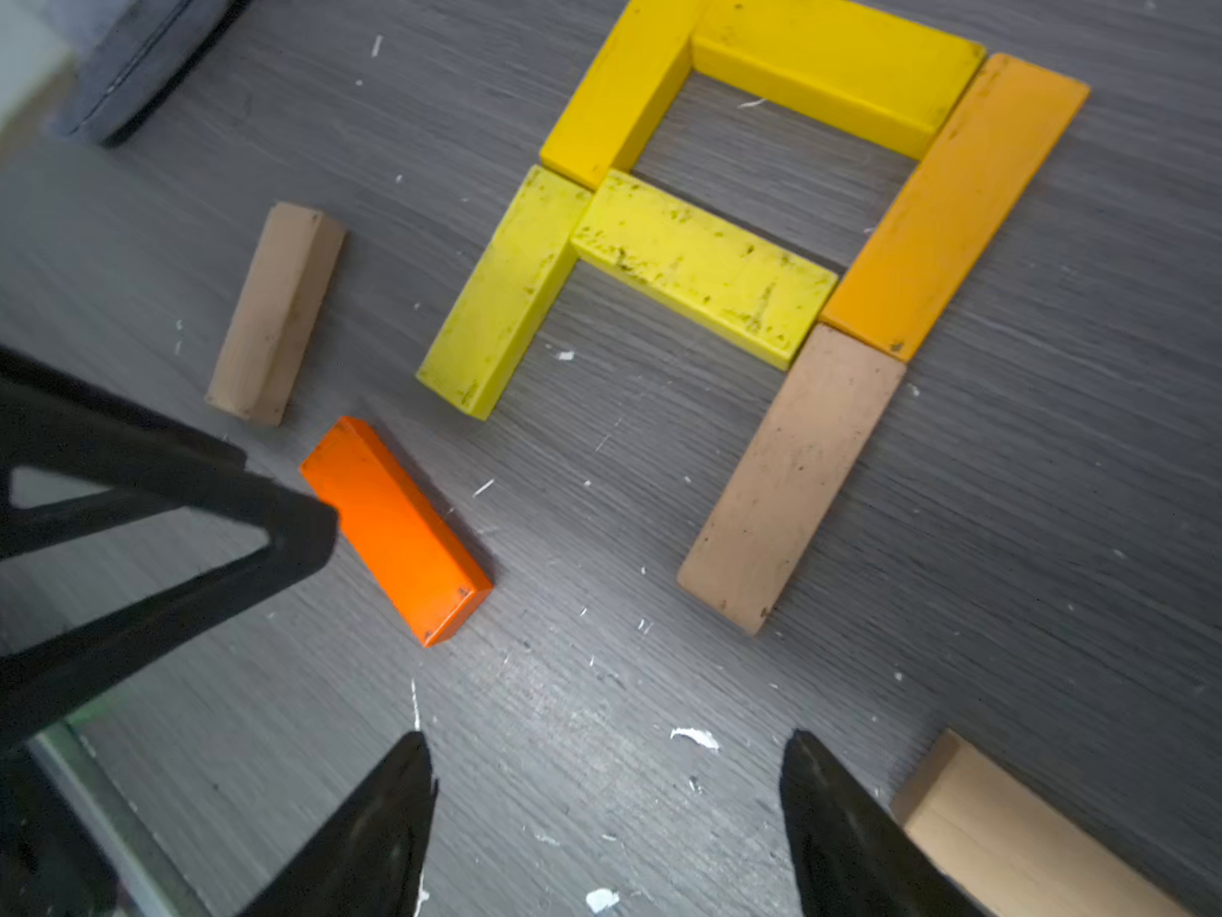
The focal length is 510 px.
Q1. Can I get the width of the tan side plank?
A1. 2.9 cm

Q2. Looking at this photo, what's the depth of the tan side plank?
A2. 15.7 cm

